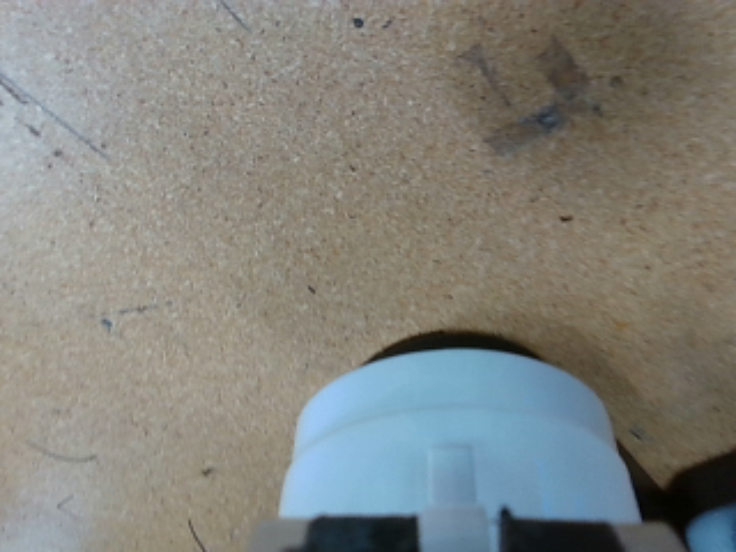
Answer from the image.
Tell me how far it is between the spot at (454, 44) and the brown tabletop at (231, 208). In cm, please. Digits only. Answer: 11.7
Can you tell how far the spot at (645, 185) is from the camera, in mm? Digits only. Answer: 293
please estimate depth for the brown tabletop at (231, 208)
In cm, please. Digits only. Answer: 30.6
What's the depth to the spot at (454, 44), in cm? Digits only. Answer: 26.1
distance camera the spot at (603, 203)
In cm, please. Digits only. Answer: 29.9
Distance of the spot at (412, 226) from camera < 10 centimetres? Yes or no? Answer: No.
